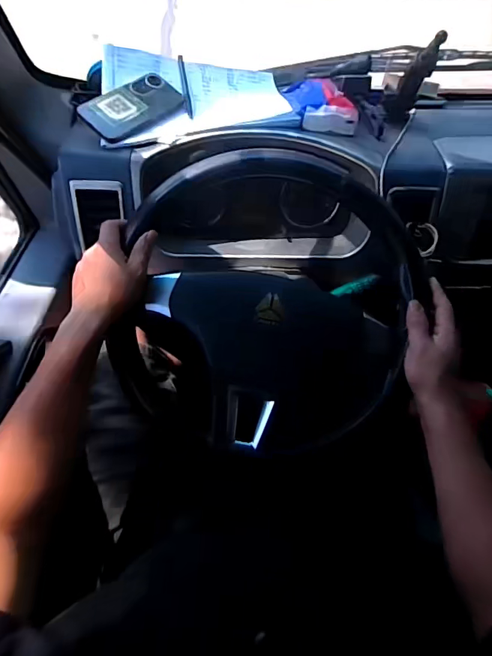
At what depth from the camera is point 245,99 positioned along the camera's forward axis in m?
0.73

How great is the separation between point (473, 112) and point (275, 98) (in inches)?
14.72

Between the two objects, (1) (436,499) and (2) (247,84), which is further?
(2) (247,84)

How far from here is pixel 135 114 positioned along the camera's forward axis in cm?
63.9

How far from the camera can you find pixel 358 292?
628 millimetres

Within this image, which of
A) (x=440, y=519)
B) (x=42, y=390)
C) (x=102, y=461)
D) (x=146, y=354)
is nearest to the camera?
(x=42, y=390)

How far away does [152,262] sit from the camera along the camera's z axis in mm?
692

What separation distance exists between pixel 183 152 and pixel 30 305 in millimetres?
334

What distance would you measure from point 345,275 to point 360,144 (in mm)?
198

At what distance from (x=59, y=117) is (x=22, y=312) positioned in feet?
1.08

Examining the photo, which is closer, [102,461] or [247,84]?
[102,461]

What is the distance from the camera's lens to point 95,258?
1.623ft

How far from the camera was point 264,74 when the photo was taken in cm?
77.9

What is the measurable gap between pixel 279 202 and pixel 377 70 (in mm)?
320

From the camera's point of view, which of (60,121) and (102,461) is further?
(60,121)

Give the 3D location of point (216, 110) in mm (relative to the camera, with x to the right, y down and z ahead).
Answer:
(-49, -361, 706)

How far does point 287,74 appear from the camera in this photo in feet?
2.51

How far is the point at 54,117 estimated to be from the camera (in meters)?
0.70

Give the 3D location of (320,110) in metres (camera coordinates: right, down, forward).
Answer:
(0.111, -0.326, 0.640)

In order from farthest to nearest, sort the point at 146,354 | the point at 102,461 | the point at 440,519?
1. the point at 146,354
2. the point at 102,461
3. the point at 440,519

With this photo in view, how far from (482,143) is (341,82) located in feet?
0.87

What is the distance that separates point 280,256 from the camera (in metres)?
0.71

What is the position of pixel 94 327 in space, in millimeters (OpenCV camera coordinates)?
(-168, 0, 473)
